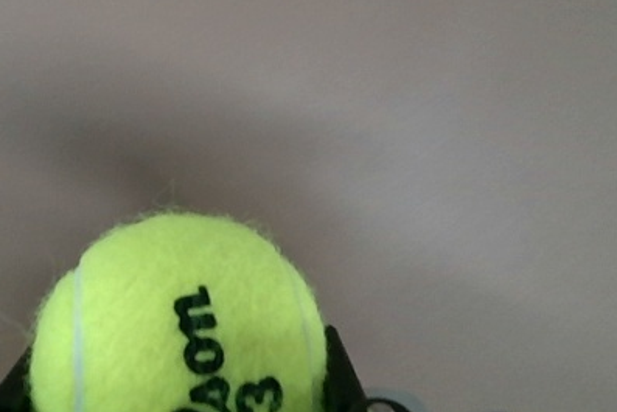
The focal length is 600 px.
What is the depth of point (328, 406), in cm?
12.6
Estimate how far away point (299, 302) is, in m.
0.128
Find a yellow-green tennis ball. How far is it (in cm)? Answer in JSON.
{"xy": [177, 355], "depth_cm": 11.4}
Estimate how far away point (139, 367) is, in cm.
11.2
